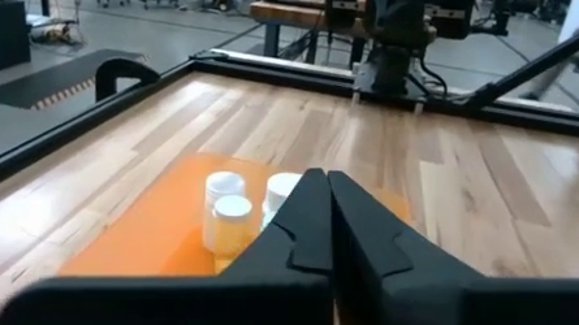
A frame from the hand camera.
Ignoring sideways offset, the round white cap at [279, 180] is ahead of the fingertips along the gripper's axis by 19.1 cm.
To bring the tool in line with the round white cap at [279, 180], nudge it left.
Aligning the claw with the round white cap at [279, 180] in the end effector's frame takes 2.1 cm to the left and 9.7 cm down.
